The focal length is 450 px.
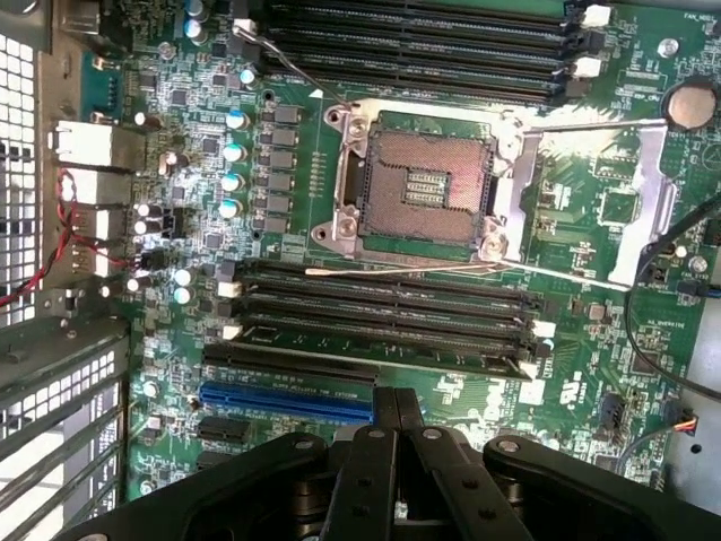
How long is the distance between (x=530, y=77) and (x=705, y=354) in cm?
16.0

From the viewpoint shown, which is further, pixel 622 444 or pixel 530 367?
pixel 622 444

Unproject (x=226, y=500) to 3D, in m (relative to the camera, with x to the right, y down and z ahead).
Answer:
(-0.025, 0.043, 0.083)

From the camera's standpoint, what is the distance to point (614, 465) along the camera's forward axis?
8.96 inches

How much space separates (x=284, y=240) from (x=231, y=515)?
15.0 cm

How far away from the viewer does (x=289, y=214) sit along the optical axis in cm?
21.7

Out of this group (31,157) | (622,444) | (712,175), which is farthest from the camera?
(622,444)

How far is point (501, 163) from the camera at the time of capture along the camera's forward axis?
0.21 m

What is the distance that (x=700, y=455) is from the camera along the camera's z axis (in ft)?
0.76

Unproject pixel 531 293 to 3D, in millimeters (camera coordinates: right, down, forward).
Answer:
(84, 11, 216)

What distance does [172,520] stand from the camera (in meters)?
0.07

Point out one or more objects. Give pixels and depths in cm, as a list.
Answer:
- square metal processor socket (422, 182): 21.2 cm
- green motherboard (585, 203): 21.0 cm

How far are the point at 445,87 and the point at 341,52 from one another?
5.0 cm

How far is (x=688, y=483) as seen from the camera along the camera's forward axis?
0.769ft

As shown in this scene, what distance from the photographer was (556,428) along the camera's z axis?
227 millimetres

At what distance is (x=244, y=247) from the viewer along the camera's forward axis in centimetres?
22.1
